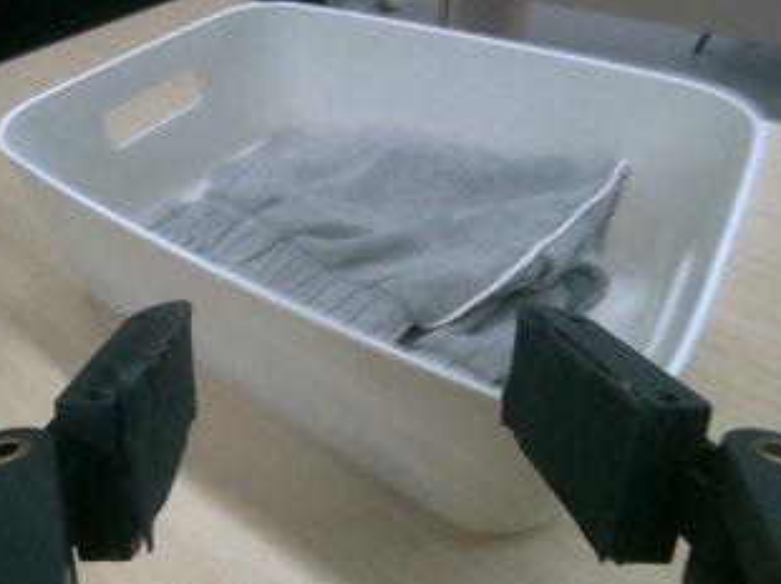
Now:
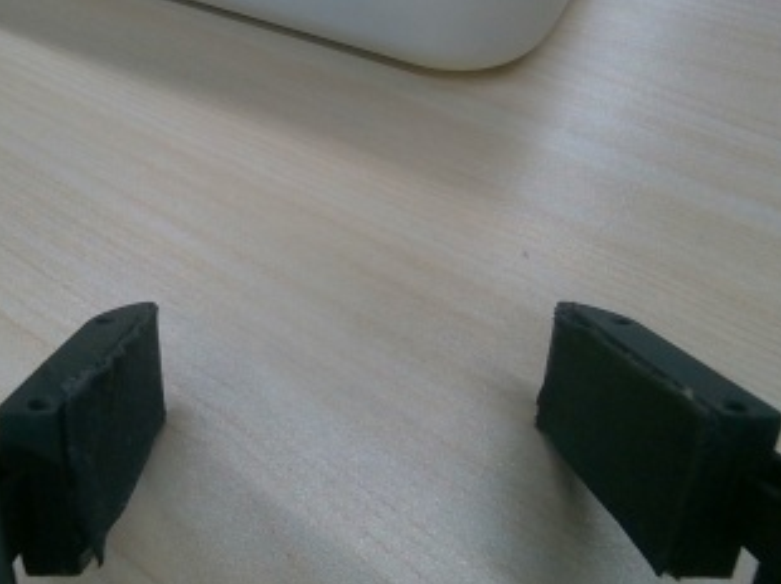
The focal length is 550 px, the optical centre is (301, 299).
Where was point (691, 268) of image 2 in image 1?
out of view
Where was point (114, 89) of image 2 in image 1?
[202, 512]
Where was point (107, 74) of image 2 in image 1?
[197, 491]
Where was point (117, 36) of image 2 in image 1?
[207, 440]
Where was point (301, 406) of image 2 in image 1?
out of view
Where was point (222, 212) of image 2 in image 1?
out of view
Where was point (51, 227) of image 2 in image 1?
out of view
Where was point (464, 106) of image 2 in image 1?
[488, 566]
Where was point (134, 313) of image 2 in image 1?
on the gripper
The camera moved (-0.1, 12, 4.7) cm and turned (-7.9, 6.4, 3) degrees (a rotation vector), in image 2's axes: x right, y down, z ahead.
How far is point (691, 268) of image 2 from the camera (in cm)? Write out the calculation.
Same point in image 1: out of view, so can't triangulate
Estimated depth ≈ 12.7 cm
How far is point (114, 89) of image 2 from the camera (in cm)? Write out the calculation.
Same point in image 1: (202, 512)
Lens distortion: small
Without the rotation = (202, 512) rotated by (7.9, -6.4, -3) degrees = (152, 439)
Disparity in y = 439 - 89 = 350 px
Pixels from centre = 439 - 299 = 140 px
Depth = (focal length * move down - pixels from centre * move ahead) / disparity = (550 * 12 - 140 * 4.7) / 350 = (6600 - 658) / 350 = 5942 / 350 = 17.0 cm
